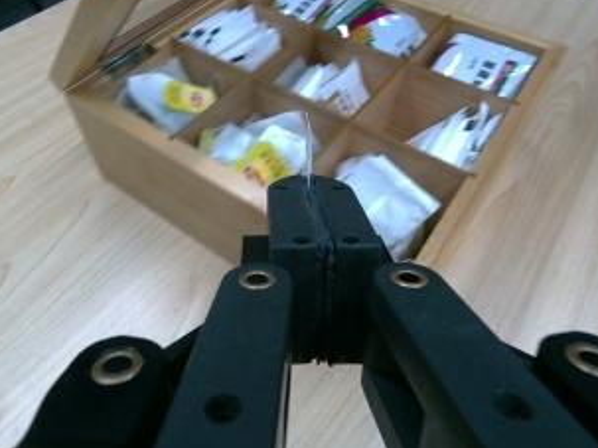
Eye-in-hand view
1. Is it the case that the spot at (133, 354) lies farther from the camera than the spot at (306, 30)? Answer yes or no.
No.
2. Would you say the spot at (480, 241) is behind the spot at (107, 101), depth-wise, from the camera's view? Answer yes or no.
Yes.
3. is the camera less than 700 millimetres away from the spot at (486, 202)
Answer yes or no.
Yes.
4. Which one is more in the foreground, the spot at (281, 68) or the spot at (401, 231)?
The spot at (401, 231).
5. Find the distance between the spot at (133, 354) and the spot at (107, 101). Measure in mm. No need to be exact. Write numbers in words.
Two hundred sixteen millimetres.
